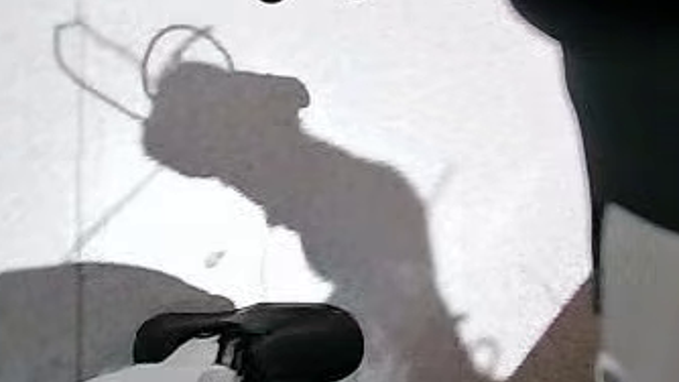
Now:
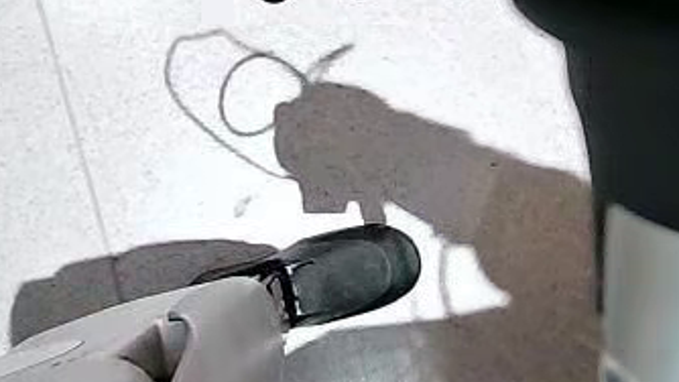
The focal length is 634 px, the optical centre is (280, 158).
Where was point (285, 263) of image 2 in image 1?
[244, 329]
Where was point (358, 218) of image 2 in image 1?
[319, 301]
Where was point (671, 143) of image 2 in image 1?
on the gripper
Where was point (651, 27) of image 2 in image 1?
on the gripper
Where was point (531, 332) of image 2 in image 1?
out of view
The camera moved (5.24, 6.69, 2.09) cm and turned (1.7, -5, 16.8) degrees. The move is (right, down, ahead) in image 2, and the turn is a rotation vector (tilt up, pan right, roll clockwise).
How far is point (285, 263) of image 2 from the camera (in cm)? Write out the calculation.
Match in image 1: (244, 329)
Lens distortion: small
Corrected for the turn = (244, 329) rotated by (-1.7, 5, -16.8) degrees = (353, 345)
Shift in y = 345 - 263 = 82 px
Pixels from centre = 345 - 158 = 187 px
Depth = (focal length * move down - pixels from centre * move ahead) / shift = (634 * 6.69 - 187 * 2.09) / 82 = (4241.46 - 390.83) / 82 = 3850.63 / 82 = 47.0 cm
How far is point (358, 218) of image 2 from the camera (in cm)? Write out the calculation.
Match in image 1: (319, 301)
Lens distortion: small
Corrected for the turn = (319, 301) rotated by (-1.7, 5, -16.8) degrees = (418, 297)
Shift in y = 297 - 218 = 79 px
Pixels from centre = 297 - 158 = 139 px
Depth = (focal length * move down - pixels from centre * move ahead) / shift = (634 * 6.69 - 139 * 2.09) / 79 = (4241.46 - 290.51) / 79 = 3950.95 / 79 = 50.0 cm
